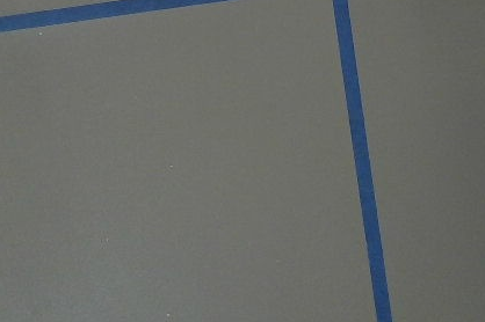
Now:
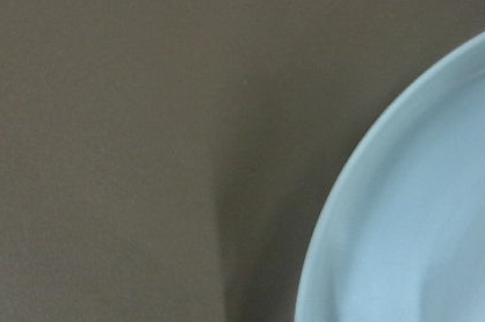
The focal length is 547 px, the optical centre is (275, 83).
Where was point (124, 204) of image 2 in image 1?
[438, 147]
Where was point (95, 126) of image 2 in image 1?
[424, 114]
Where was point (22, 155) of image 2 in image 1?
[394, 128]
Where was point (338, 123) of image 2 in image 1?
out of view
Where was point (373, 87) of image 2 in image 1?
out of view
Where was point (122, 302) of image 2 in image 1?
[440, 191]
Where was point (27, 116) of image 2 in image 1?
[396, 111]
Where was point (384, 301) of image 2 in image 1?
out of view
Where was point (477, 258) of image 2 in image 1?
out of view
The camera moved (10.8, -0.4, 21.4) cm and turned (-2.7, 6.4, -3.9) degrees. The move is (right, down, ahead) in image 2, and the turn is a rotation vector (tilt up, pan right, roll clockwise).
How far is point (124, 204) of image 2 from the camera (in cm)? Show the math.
Same point in image 1: (438, 147)
Lens distortion: small
With the camera's turn undone = (438, 147) rotated by (2.7, -6.4, 3.9) degrees = (369, 128)
Shift in x = 369 - 124 = 245 px
Pixels from centre = 369 - 275 = 94 px
Depth = (focal length · move right - pixels from centre · move ahead) / shift = (547 · 10.8 - 94 · 21.4) / 245 = (5907.6 - 2011.6) / 245 = 3896 / 245 = 15.9 cm
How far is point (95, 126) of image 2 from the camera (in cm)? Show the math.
Same point in image 1: (424, 114)
Lens distortion: small
With the camera's turn undone = (424, 114) rotated by (2.7, -6.4, 3.9) degrees = (358, 96)
Shift in x = 358 - 95 = 263 px
Pixels from centre = 358 - 275 = 83 px
Depth = (focal length · move right - pixels from centre · move ahead) / shift = (547 · 10.8 - 83 · 21.4) / 263 = (5907.6 - 1776.2) / 263 = 4131.4 / 263 = 15.7 cm
